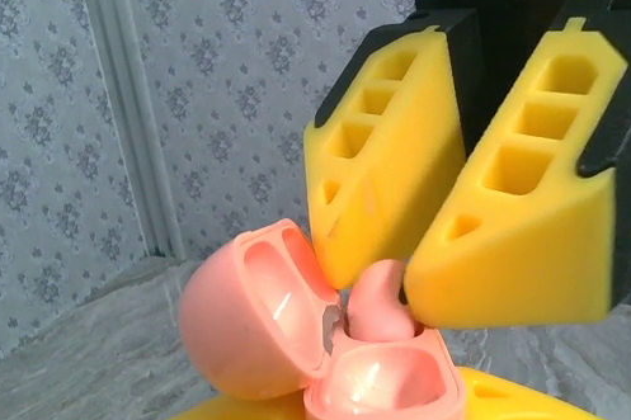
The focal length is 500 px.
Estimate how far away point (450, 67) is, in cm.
12.0
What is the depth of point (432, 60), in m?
0.114
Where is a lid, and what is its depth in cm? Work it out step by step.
Location: (249, 310)
Endpoints: (220, 248), (299, 389)
Size in pixels = sqrt((299 - 220)^2 + (389 - 248)^2) = 162 px
True size ≈ 2.2 cm
Distance from the camera = focal length * true size / size in pixels = 500 * 2.2 / 162 = 6.8 cm
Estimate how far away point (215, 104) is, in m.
0.717
